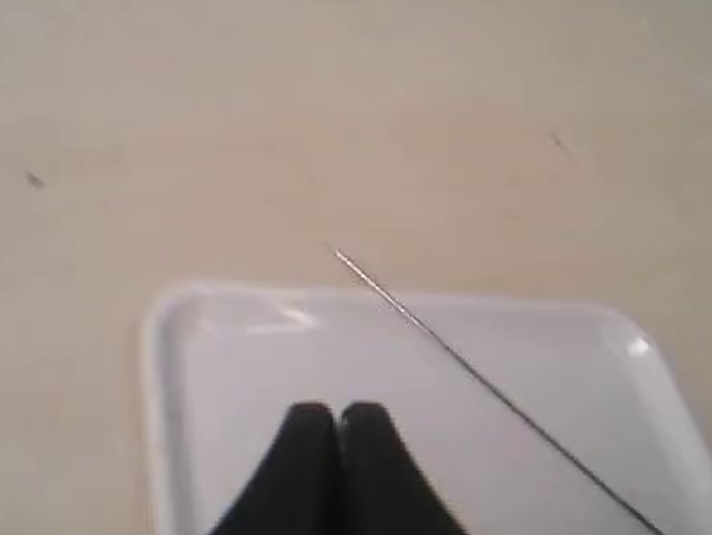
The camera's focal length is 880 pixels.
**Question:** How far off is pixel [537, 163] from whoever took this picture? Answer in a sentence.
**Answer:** Relative to the camera, pixel [537, 163] sits at a depth of 20.6 in.

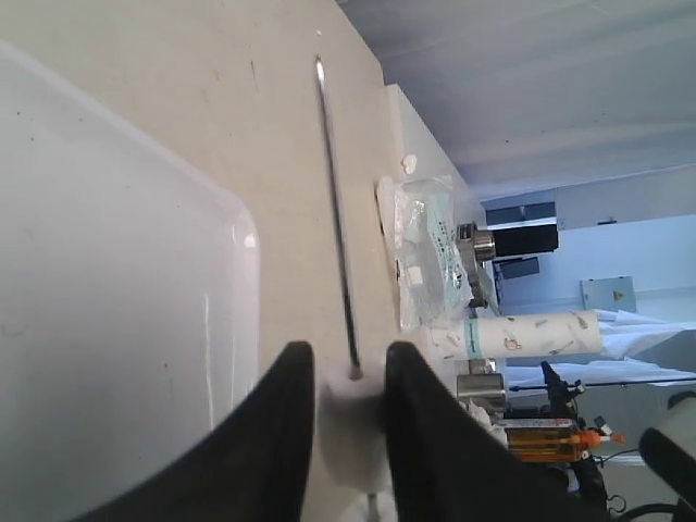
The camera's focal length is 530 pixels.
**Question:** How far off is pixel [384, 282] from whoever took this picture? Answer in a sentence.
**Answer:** Relative to the camera, pixel [384, 282] sits at a depth of 25.6 in.

